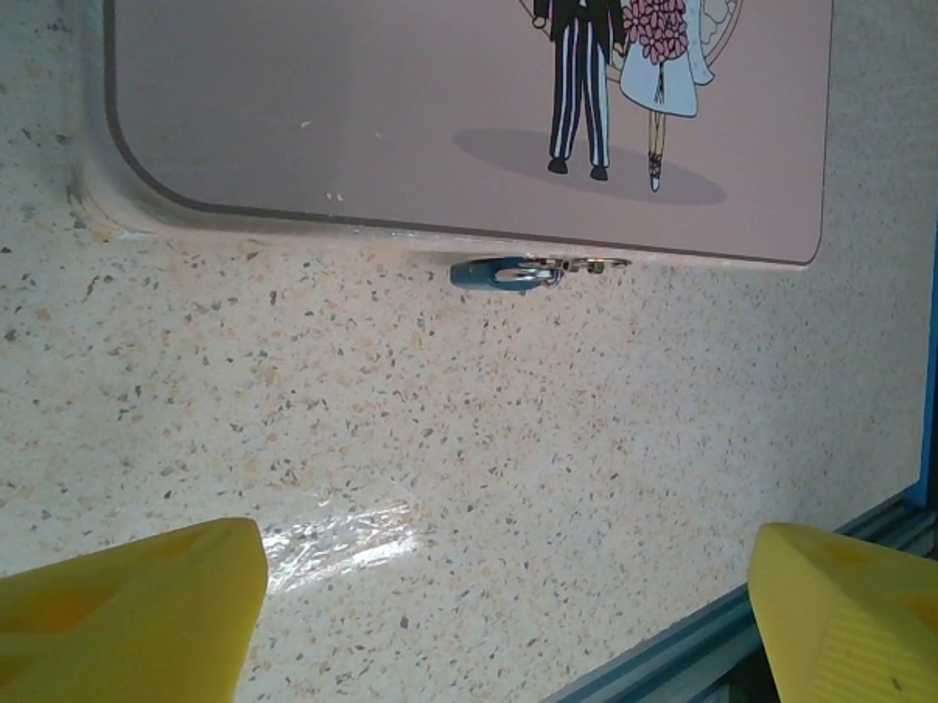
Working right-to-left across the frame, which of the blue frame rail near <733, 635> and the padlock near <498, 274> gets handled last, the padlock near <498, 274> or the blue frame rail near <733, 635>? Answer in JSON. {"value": "the padlock"}
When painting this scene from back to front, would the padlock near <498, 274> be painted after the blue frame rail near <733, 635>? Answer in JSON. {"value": "yes"}
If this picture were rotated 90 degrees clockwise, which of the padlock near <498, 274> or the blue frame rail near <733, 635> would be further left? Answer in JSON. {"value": "the blue frame rail"}
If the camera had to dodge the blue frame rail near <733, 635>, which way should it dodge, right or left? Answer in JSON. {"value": "left"}
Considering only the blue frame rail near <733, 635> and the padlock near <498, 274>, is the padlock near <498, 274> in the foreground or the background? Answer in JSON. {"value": "the foreground"}
